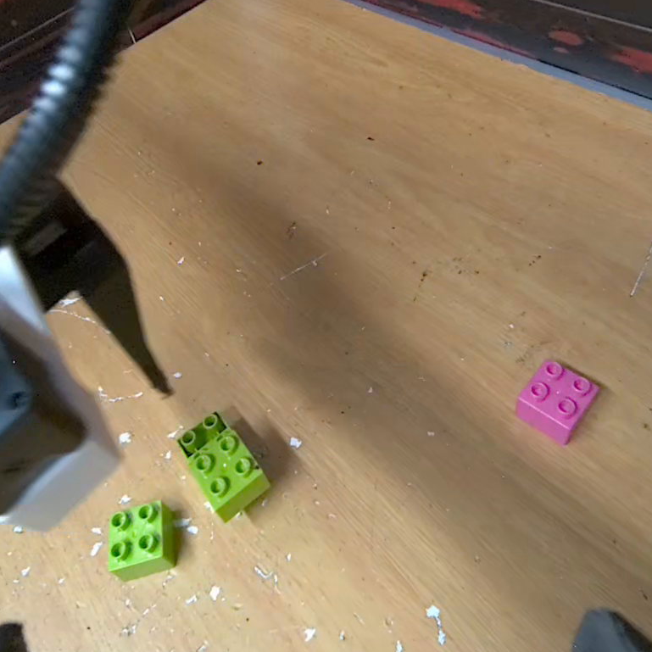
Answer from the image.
Input: How wide is the lime green lego brick located at column 140, row 531 from the gripper's point of view?
Output: 38 mm.
